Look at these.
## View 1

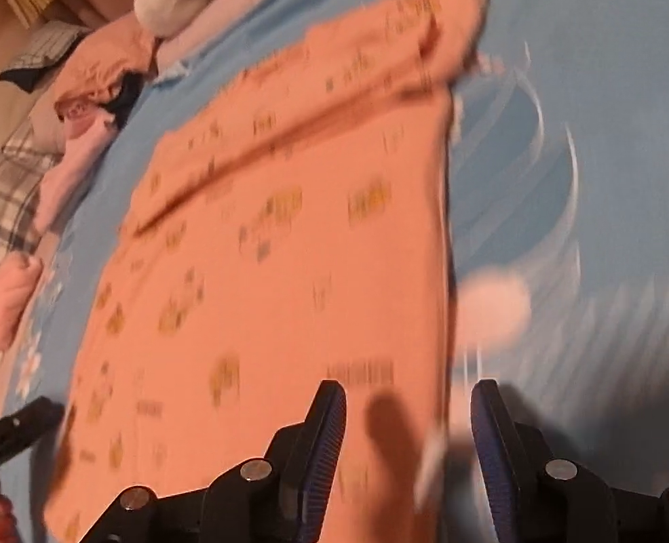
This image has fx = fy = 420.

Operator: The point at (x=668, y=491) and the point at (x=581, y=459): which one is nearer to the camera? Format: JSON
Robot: {"answer": "point at (x=668, y=491)"}
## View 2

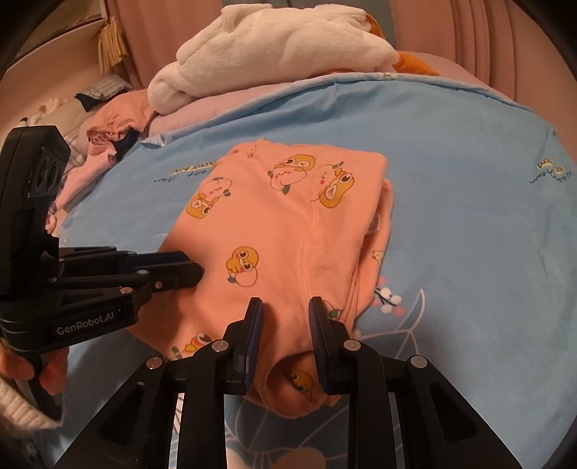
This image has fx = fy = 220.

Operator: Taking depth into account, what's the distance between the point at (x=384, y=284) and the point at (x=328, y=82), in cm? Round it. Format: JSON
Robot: {"answer_cm": 31}
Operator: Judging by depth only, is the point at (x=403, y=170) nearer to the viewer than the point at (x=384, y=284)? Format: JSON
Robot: {"answer": false}
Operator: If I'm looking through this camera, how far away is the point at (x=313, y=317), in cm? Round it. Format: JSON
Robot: {"answer_cm": 10}
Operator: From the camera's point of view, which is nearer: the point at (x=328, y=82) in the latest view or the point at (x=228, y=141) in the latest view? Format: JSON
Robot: {"answer": "point at (x=328, y=82) in the latest view"}
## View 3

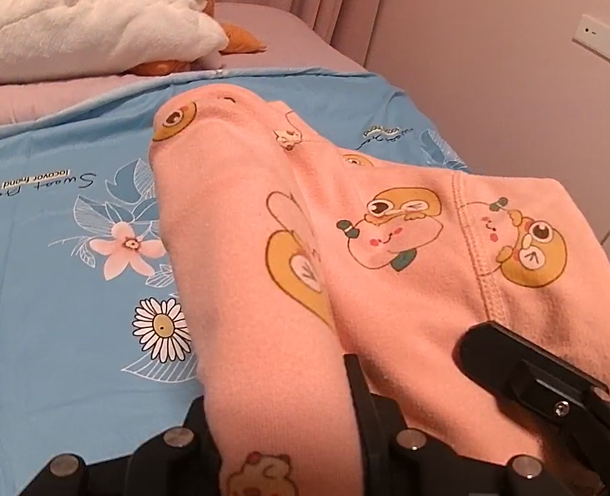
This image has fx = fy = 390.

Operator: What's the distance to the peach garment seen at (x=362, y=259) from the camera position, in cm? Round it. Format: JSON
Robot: {"answer_cm": 13}
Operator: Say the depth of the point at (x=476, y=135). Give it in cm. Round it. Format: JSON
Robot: {"answer_cm": 113}
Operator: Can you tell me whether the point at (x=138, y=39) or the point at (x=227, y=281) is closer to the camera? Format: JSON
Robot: {"answer": "point at (x=227, y=281)"}
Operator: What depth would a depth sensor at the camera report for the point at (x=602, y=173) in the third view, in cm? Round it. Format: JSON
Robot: {"answer_cm": 73}
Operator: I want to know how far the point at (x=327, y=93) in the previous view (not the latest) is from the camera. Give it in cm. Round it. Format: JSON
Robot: {"answer_cm": 27}
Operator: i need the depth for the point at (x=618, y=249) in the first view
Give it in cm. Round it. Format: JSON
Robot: {"answer_cm": 10}
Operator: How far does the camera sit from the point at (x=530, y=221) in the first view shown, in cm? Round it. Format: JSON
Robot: {"answer_cm": 13}
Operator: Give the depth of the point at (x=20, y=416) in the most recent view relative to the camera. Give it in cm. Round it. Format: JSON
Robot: {"answer_cm": 21}
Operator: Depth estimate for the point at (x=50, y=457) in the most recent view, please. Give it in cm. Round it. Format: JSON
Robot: {"answer_cm": 19}
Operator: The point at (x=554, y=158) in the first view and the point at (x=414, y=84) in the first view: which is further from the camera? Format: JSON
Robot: {"answer": "point at (x=414, y=84) in the first view"}
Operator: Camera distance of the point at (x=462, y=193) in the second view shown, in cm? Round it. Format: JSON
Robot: {"answer_cm": 16}
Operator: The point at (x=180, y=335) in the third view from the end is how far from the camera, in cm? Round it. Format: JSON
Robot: {"answer_cm": 22}
